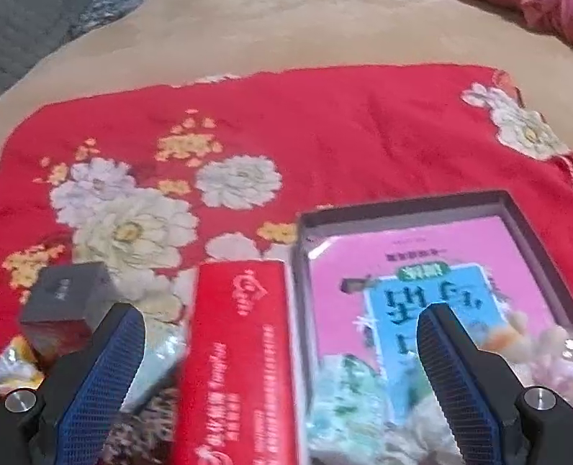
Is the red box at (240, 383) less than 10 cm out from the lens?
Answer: No.
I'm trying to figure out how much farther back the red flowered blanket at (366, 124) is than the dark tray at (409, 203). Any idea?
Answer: 16.0 cm.
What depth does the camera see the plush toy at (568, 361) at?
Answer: 24.2 cm.
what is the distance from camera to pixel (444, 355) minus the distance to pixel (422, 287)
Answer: -28.4 cm.
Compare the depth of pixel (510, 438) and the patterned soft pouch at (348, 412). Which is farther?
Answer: The patterned soft pouch at (348, 412).
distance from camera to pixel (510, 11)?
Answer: 95.0 cm.
